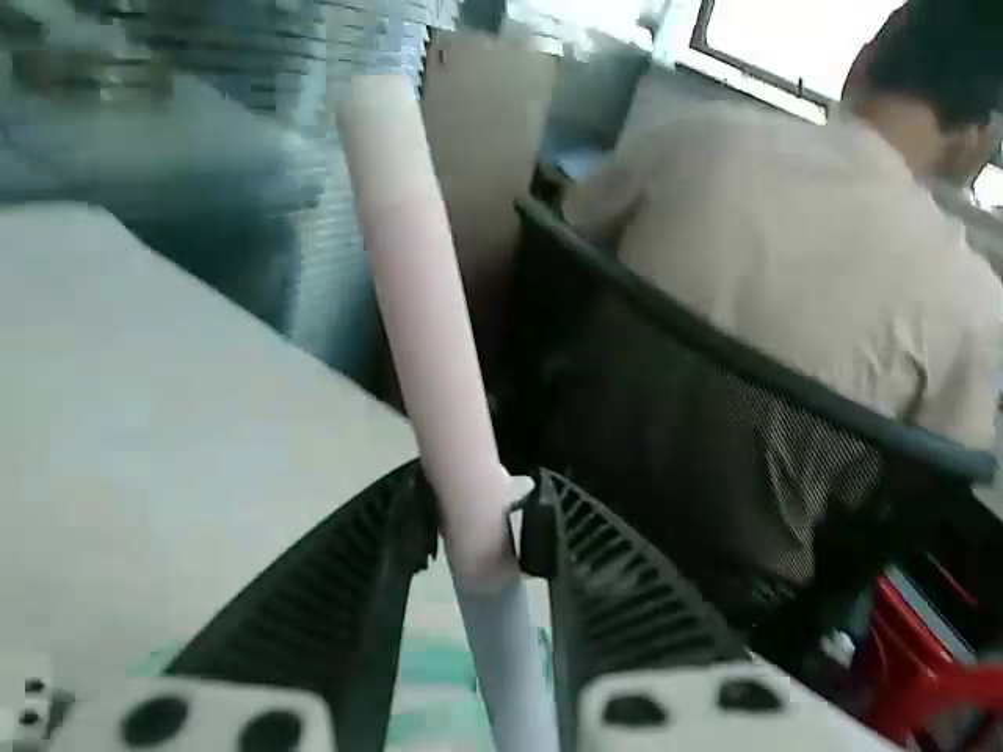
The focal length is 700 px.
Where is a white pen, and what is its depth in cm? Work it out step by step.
Position in the image: (416, 282)
Endpoints: (413, 424), (487, 406)
Size in pixels = sqrt((487 - 413)**2 + (424 - 406)**2) = 76 px
Actual size ~ 1.4 cm
Distance from the camera = focal length * actual size / size in pixels = 700 * 1.4 / 76 = 12.9 cm
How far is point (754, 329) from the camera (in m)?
0.719
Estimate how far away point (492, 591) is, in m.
0.137
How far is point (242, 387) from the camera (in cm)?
59.7
